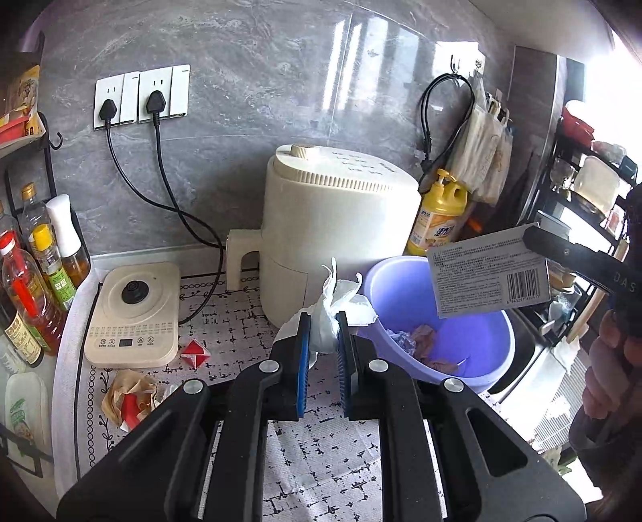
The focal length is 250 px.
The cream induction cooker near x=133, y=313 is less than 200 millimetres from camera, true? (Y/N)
N
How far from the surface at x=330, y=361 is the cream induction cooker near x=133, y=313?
328 millimetres
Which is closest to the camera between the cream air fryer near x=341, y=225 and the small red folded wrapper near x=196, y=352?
the cream air fryer
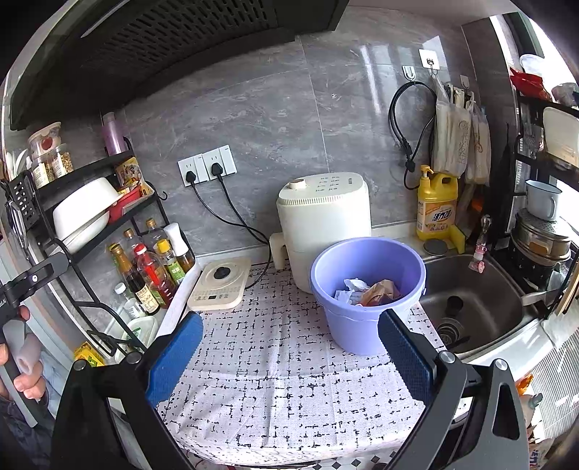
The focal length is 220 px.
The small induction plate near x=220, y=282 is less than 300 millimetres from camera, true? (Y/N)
N
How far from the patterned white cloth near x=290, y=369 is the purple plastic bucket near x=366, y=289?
212 millimetres
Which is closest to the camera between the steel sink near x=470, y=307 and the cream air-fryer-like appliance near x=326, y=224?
the cream air-fryer-like appliance
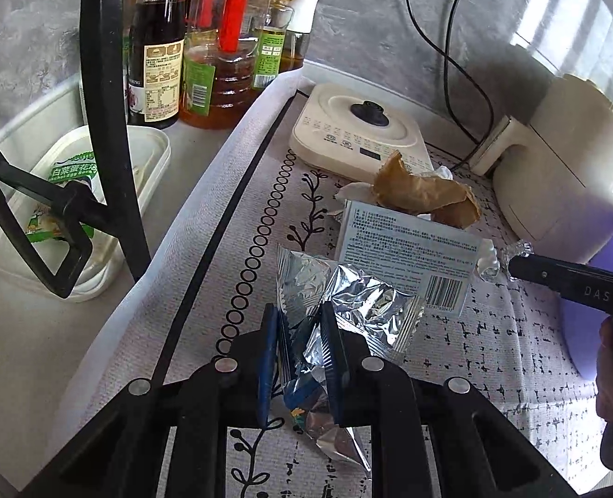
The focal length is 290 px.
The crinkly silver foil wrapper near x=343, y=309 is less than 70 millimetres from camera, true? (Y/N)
N
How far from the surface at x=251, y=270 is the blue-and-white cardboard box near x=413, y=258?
110 millimetres
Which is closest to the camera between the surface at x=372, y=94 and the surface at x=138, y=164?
the surface at x=138, y=164
